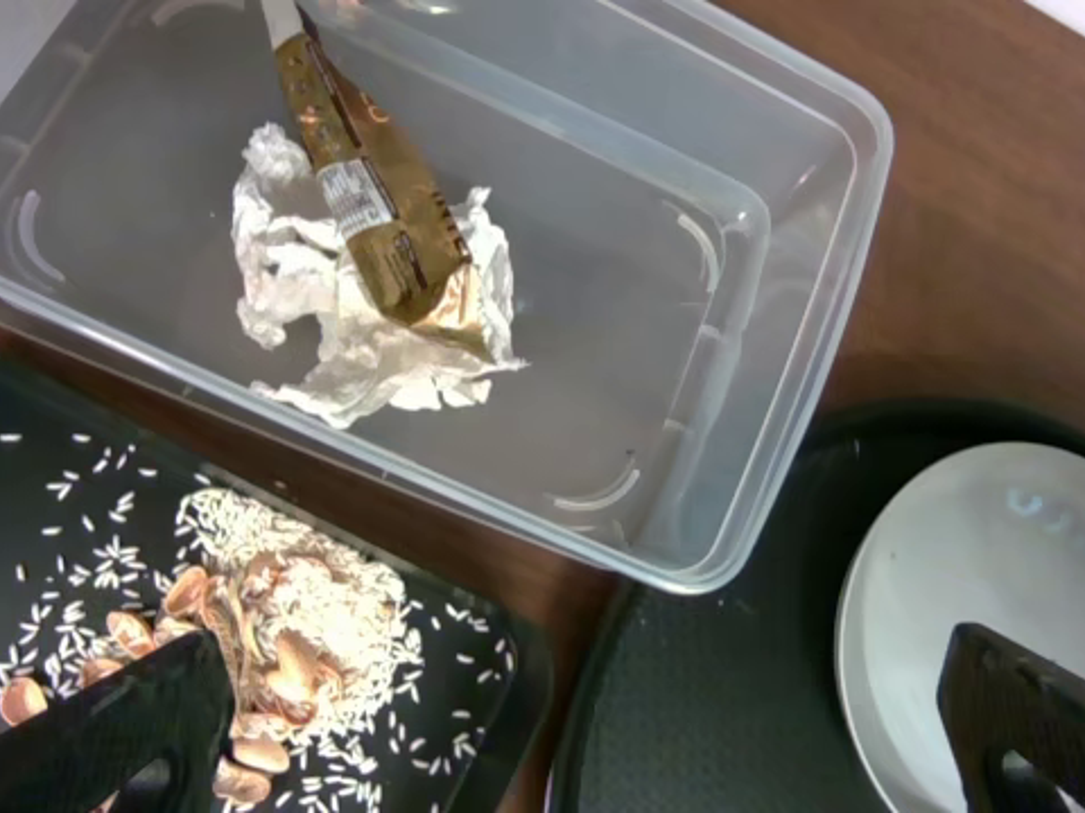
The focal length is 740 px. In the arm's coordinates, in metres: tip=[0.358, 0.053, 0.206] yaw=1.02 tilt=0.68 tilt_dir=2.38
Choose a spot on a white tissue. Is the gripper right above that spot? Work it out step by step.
White tissue: at (380, 369)
Spot straight below the gripper: (499, 595)
Error right in the image ≈ -0.048 m
Error up in the image ≈ 0.081 m
Image right, in the arm's axes = (cos(yaw), sin(yaw)) = (cos(1.02), sin(1.02)) = (0.523, 0.852)
Image up, in the arm's axes = (-sin(yaw), cos(yaw)) = (-0.852, 0.523)
Move = error right · image right + error up · image up = -0.048 · (0.523, 0.852) + 0.081 · (-0.852, 0.523) = (-0.094, 0.001) m
Target = tip + move = (0.358, 0.053) + (-0.094, 0.001) = (0.264, 0.054) m
Distance to move = √((-0.094)² + 0.001²) = 0.094 m
Lined up (within 0.02 m)? 0.094 ≥ 0.02, so no
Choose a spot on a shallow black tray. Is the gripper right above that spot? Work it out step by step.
Shallow black tray: at (708, 726)
Spot straight below the gripper: (499, 595)
Error right in the image ≈ 0.089 m
Error up in the image ≈ -0.053 m
Image right, in the arm's axes = (cos(yaw), sin(yaw)) = (cos(1.02), sin(1.02)) = (0.523, 0.852)
Image up, in the arm's axes = (-sin(yaw), cos(yaw)) = (-0.852, 0.523)
Move = error right · image right + error up · image up = 0.089 · (0.523, 0.852) + (-0.053) · (-0.852, 0.523) = (0.092, 0.048) m
Target = tip + move = (0.358, 0.053) + (0.092, 0.048) = (0.450, 0.101) m
Distance to move = √(0.092² + 0.048²) = 0.104 m
Lined up (within 0.02 m)? 0.104 ≥ 0.02, so no
